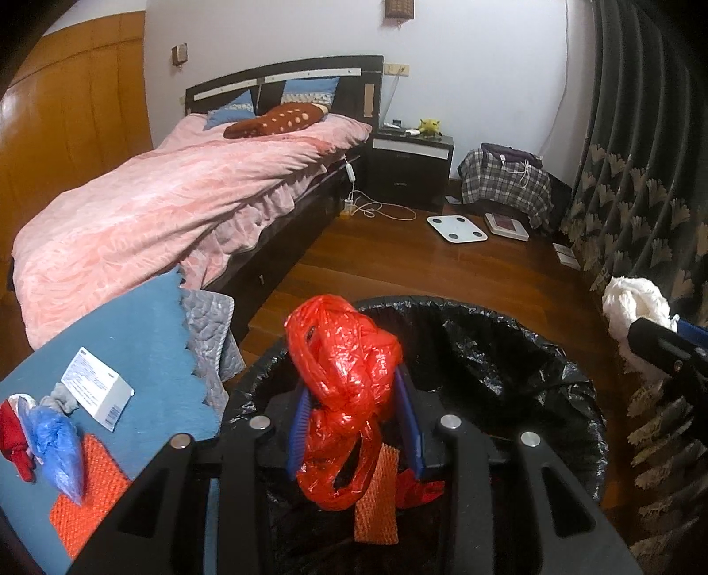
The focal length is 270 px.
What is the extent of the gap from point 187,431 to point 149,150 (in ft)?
12.033

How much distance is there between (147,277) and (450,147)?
1.549 meters

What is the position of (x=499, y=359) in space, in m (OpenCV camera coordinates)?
(0.175, 0.070, 0.288)

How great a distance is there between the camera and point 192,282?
2.023 ft

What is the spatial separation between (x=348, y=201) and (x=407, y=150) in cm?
47.5

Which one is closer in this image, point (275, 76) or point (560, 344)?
point (560, 344)

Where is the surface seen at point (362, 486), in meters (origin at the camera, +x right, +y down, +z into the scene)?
(0.003, 0.074, 0.090)

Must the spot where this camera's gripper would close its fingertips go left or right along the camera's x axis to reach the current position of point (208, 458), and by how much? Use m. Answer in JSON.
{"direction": "left", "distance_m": 0.042}

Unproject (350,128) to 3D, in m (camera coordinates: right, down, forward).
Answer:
(-0.027, -1.068, 1.427)

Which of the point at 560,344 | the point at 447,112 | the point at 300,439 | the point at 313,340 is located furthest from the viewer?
the point at 447,112

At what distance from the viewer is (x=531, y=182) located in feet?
4.406

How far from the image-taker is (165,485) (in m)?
0.042

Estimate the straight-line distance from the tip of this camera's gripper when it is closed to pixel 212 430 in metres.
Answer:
0.167

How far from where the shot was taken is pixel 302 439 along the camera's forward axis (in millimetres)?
80

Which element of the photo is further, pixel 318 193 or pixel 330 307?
pixel 318 193

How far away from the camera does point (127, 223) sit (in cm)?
47.0

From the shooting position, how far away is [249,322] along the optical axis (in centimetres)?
93.0

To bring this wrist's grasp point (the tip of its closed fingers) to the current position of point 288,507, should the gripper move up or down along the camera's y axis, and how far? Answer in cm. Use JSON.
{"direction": "down", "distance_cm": 10.3}

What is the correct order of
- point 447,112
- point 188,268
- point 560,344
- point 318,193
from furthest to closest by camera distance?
point 447,112, point 318,193, point 560,344, point 188,268

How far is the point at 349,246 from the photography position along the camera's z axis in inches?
51.62

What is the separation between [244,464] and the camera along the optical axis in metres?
0.056

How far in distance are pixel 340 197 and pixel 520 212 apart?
119.8cm

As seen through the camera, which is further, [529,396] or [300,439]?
[529,396]

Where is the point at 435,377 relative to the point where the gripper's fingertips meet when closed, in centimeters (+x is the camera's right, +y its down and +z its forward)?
(10.5, 6.4, 20.1)

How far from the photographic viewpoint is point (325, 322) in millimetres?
108

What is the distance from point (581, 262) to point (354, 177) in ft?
4.877
